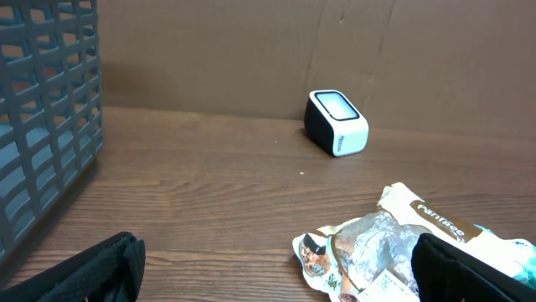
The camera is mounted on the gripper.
Along the camera's viewing axis, the white barcode label is 248 mm out.
Side to side, the width of the white barcode scanner is about 143 mm.
The range from the camera to the white barcode scanner is 492 mm.
